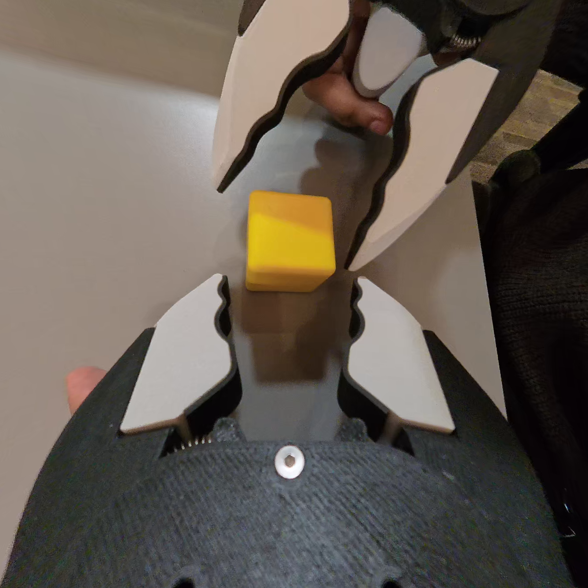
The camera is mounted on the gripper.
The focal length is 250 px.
Check whether the yellow cube at (289,242) lies at a greater depth than the grey table at (95,191). Answer in JSON. -> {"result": false}
Do you think point (583,373) or point (12,74) is closer to the camera? Answer in JSON. -> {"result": "point (12,74)"}
Along the viewing direction, how far away is point (408,142)? In centimeters, please. Answer in JSON. -> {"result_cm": 10.2}
Has point (537,62) got more than 4.7 centimeters of space between it and the camera? Answer in JSON. -> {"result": true}
Work out how far point (116,349) is from the camera's viewpoint. In centimeters, please. Answer in JSON. -> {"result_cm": 12.6}
Out of point (424,141) and point (288,138), which one is the farther away? Answer in JSON. -> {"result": "point (288,138)"}
Report the point-to-point distance between the grey table at (95,191) and the yellow cube at (289,242). In centimeters, please. Answer in JSON. -> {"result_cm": 12.0}
